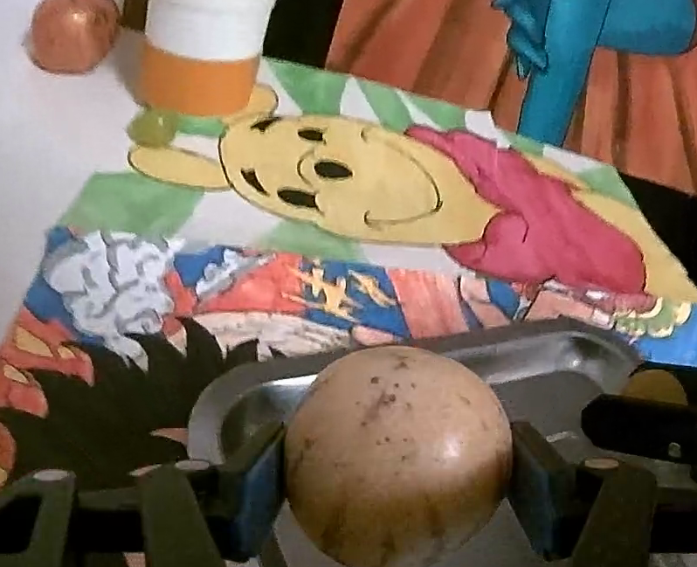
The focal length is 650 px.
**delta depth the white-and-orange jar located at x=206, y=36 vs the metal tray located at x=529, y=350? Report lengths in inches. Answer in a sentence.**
How much farther the white-and-orange jar located at x=206, y=36 is than the metal tray located at x=529, y=350 from the camera: 3.4 inches.

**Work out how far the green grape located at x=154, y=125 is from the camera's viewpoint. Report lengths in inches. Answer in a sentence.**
The picture puts the green grape located at x=154, y=125 at a depth of 14.2 inches.

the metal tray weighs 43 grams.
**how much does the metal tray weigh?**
the metal tray weighs 43 grams.

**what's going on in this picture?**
a gripper is holding a round, brownish-yellow speckled object over a metal tray, with colorful cartoon drawings and a few small items behind it.

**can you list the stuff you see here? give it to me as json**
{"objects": ["round speckled brownish-yellow object", "gripper jaws", "metal tray", "white and orange container", "small green round object", "shiny coppery round object", "cartoon drawings", "black handle"]}

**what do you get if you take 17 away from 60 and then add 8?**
you get 51

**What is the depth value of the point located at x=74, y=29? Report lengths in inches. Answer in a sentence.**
Measured from the camera, the point located at x=74, y=29 is 15.0 inches away.

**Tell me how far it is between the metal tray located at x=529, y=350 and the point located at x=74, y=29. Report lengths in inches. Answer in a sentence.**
A straight line from the metal tray located at x=529, y=350 to the point located at x=74, y=29 would be 13.6 inches long.

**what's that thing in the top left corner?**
it's a shiny, coppery-orange round object.

